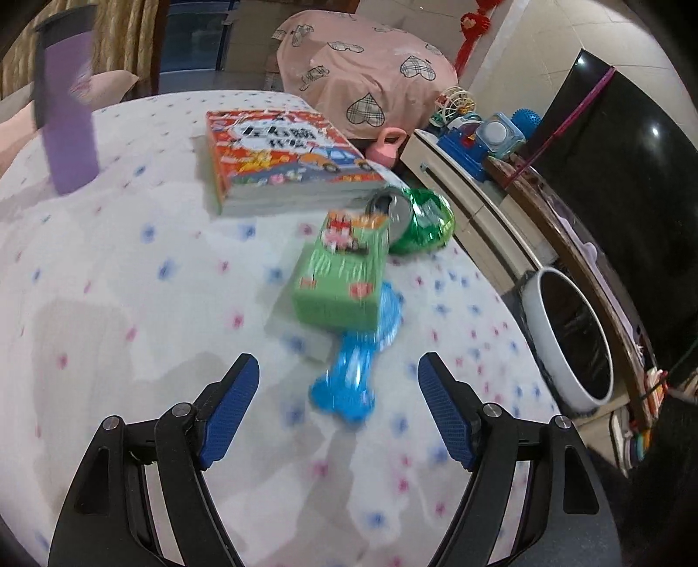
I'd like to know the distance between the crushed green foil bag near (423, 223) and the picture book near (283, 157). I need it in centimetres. about 14.5cm
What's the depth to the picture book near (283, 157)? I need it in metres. about 0.227m
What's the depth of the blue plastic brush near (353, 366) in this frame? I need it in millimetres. about 154mm
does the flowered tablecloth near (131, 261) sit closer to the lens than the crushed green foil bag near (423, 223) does yes
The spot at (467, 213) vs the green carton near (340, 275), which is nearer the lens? the green carton near (340, 275)
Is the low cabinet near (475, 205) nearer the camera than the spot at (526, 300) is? no
